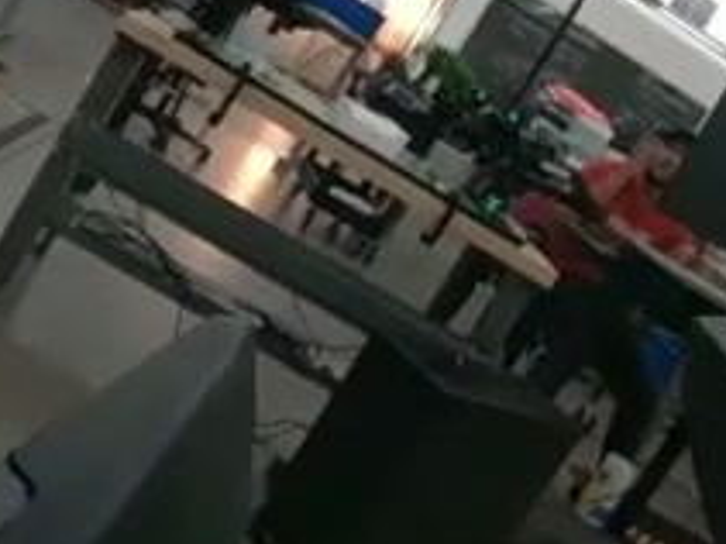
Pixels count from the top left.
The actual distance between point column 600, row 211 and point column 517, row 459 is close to 0.84 metres.
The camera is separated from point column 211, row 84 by 2.66 metres.
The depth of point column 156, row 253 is 3.04 metres.
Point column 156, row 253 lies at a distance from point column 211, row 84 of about 0.59 metres.
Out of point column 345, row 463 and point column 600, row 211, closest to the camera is point column 345, row 463.
